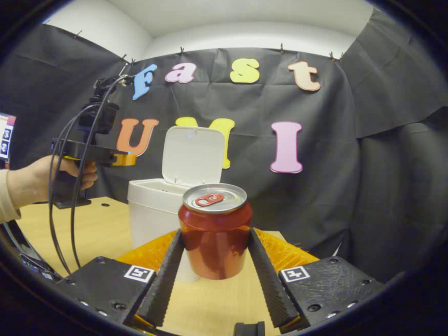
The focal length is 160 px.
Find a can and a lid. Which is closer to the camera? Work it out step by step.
Can: pixel (216, 209), depth ≈ 10.8 cm
Lid: pixel (193, 147), depth ≈ 50.2 cm
Depths: 10.8 < 50.2
Answer: can
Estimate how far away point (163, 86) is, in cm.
101.2
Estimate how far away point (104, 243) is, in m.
0.405
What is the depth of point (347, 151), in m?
0.692
